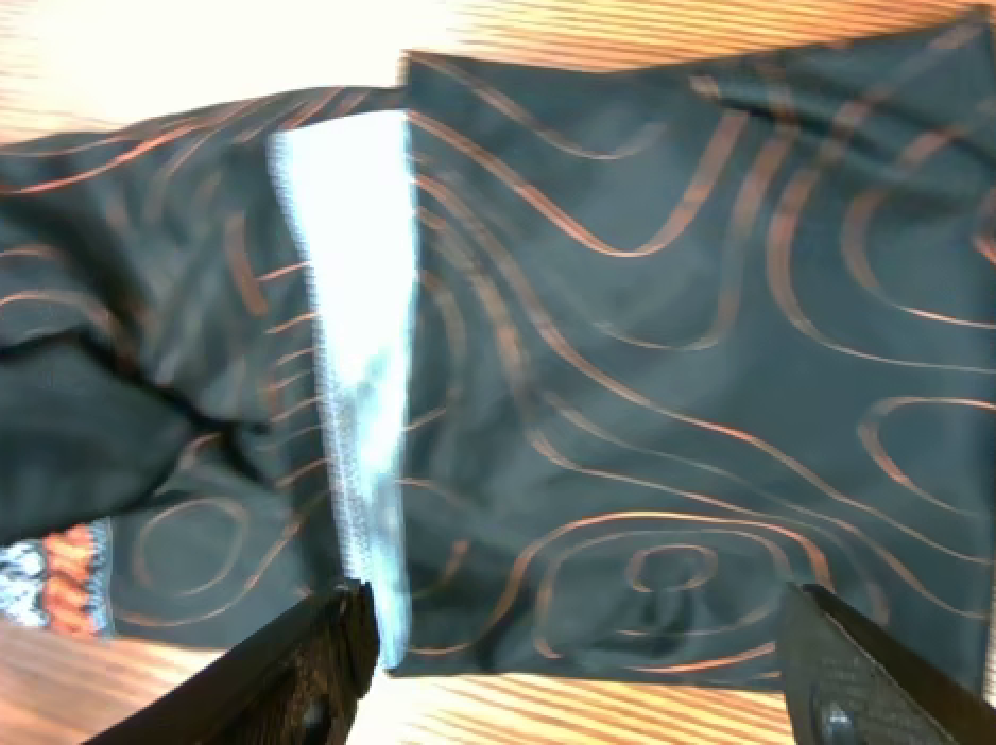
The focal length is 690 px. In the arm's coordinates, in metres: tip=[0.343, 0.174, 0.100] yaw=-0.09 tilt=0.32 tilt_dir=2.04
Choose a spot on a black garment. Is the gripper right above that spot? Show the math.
Black garment: at (706, 387)
Going straight down, the gripper lands at: (641, 423)
Offset right in the picture ≈ 0.018 m
Offset up in the picture ≈ 0.012 m
Picture right, in the arm's axes = (cos(yaw), sin(yaw)) = (cos(-0.09), sin(-0.09)) = (0.996, -0.090)
Picture up, in the arm's axes = (-sin(yaw), cos(yaw)) = (0.090, 0.996)
Move = offset right · picture right + offset up · picture up = 0.018 · (0.996, -0.090) + 0.012 · (0.090, 0.996) = (0.019, 0.010) m
Target = tip + move = (0.343, 0.174) + (0.019, 0.010) = (0.362, 0.184) m
Length of the move = √(0.019² + 0.010²) = 0.021 m
Lined up (within 0.02 m)? 0.021 ≥ 0.02, so no
